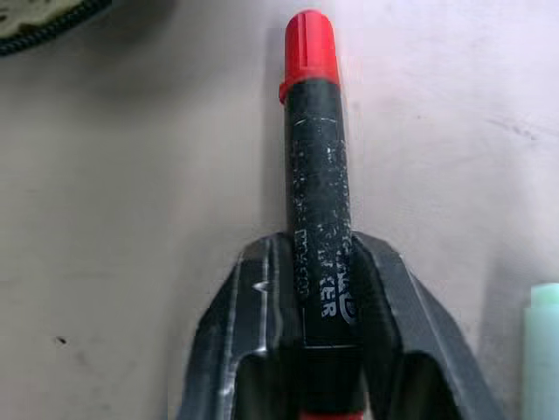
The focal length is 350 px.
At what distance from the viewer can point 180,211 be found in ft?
0.34

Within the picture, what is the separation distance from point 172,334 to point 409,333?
0.205 feet

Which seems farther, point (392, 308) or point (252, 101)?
point (252, 101)

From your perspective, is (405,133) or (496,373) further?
(405,133)

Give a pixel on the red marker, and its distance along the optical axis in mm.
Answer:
[314, 157], 91 mm

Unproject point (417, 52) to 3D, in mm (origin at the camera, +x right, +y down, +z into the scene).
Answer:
(50, -56, 120)

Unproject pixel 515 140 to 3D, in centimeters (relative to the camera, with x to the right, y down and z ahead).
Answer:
(7.7, -2.3, 10.9)

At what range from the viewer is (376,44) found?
0.398 ft

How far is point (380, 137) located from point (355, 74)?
0.03 meters

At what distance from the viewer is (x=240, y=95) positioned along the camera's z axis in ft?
0.38

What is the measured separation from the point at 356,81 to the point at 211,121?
0.05m

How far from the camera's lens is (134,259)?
98mm

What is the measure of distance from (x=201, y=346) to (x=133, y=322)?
0.04 m

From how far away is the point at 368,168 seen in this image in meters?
0.11

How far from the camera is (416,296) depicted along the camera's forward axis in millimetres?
64

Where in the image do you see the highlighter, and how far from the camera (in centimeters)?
[543, 351], 8.4 centimeters

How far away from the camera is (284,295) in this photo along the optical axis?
6.8 centimetres

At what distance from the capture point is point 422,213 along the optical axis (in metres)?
0.10
